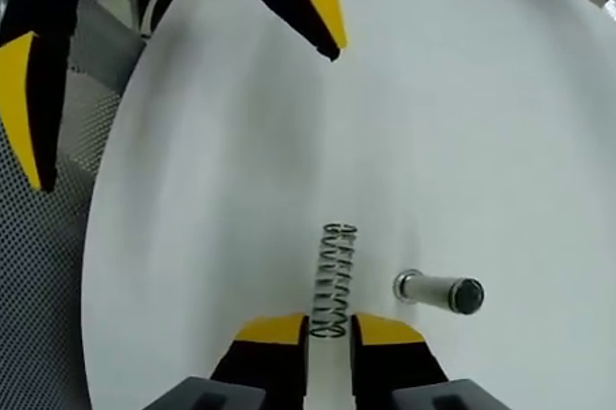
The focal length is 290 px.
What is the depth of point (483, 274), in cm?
12.6
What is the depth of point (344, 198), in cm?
13.7
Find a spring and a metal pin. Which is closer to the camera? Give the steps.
Spring: pixel (340, 236), depth ~ 12.9 cm
Metal pin: pixel (453, 294), depth ~ 6.9 cm
Depths: 6.9 < 12.9
Closer: metal pin
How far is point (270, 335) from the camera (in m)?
0.088
